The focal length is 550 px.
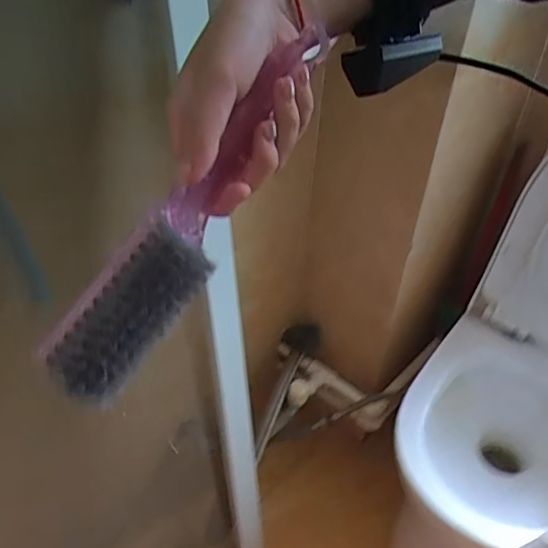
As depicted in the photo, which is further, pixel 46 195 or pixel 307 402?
pixel 307 402

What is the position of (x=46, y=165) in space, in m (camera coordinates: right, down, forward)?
(-0.259, -0.124, 0.628)

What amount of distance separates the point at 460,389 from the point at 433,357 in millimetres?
73

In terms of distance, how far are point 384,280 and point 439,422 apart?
293mm

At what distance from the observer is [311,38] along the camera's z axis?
317mm

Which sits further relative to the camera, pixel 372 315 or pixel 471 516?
pixel 372 315

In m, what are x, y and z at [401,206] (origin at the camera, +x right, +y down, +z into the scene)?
(0.233, -0.124, 1.010)

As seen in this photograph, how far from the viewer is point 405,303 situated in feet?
3.701

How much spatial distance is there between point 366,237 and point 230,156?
0.767 meters

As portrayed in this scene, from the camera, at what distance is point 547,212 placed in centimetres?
95.6

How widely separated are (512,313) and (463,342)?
0.340 feet

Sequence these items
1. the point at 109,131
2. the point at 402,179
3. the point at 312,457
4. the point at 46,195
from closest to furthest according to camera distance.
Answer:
1. the point at 109,131
2. the point at 46,195
3. the point at 402,179
4. the point at 312,457

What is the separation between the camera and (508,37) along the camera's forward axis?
84.3cm

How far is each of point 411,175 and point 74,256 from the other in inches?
23.14

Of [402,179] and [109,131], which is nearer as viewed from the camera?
[109,131]

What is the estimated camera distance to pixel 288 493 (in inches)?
47.11

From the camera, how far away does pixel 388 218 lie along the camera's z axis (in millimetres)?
1020

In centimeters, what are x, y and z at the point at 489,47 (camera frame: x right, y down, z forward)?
(32.0, -33.6, 82.0)

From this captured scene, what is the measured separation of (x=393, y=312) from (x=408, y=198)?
0.280m

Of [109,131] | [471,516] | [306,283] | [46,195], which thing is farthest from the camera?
[306,283]

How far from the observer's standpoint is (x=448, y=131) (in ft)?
2.854

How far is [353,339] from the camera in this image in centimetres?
122.1

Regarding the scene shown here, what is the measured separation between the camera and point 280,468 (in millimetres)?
1223
